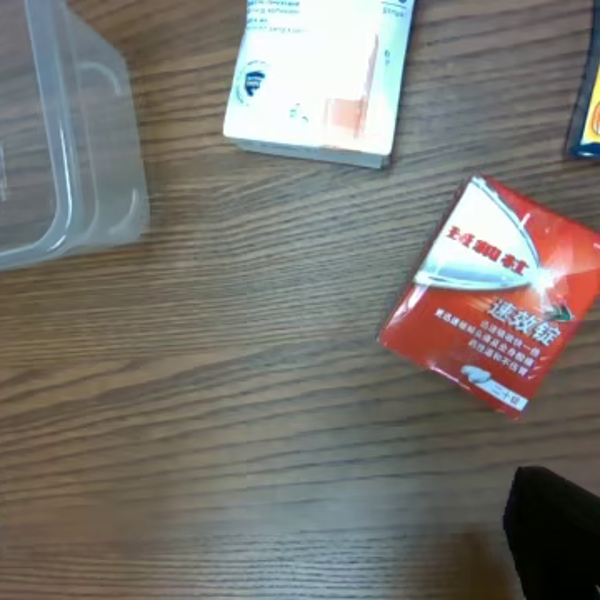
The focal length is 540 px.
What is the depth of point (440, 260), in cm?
24.2
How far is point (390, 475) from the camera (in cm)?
28.4
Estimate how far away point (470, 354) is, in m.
0.244
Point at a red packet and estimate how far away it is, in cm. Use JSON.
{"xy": [519, 267], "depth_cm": 23.4}
